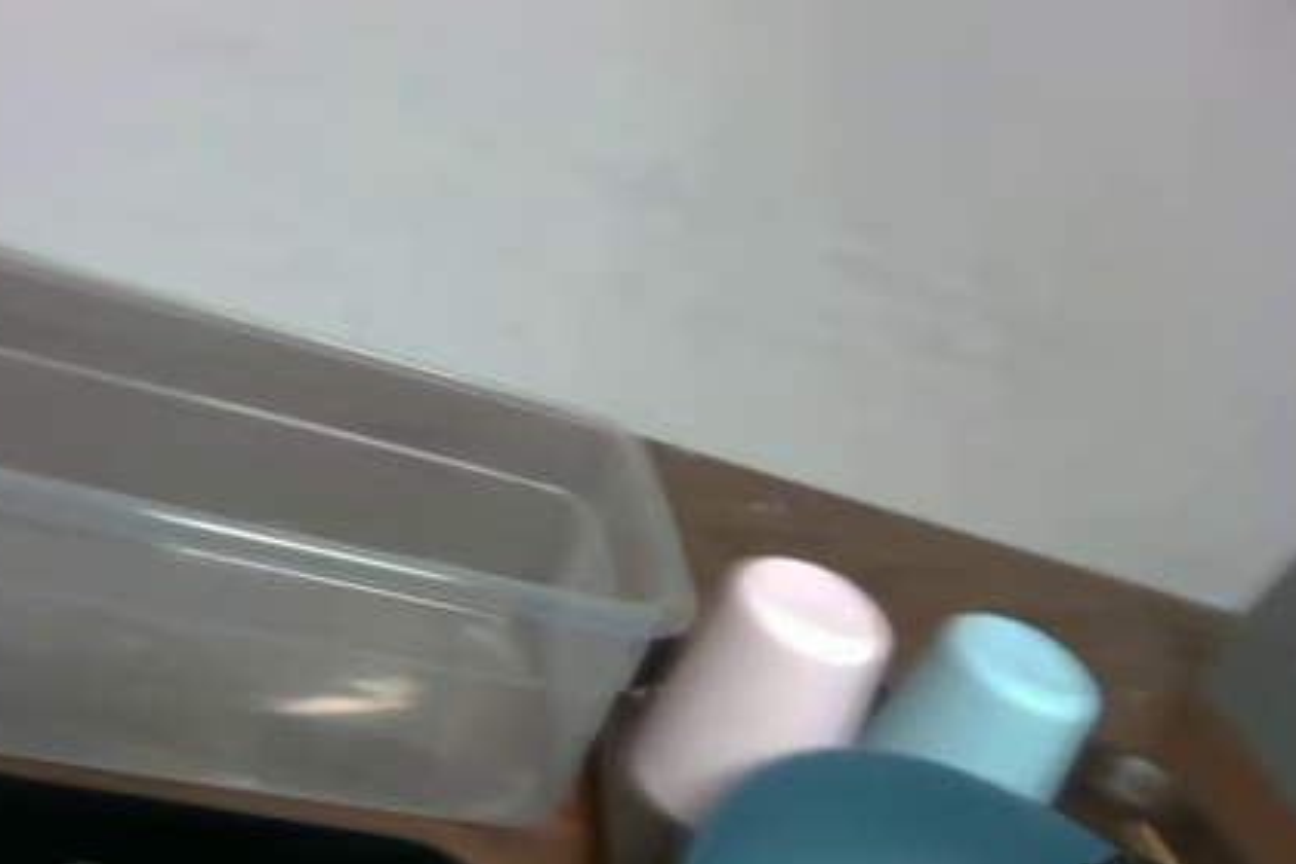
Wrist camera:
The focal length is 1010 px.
**Question:** For a two-finger grasp, how wide is the light-blue cup seen at (988, 711) in mm? Just the number.
**Answer:** 63

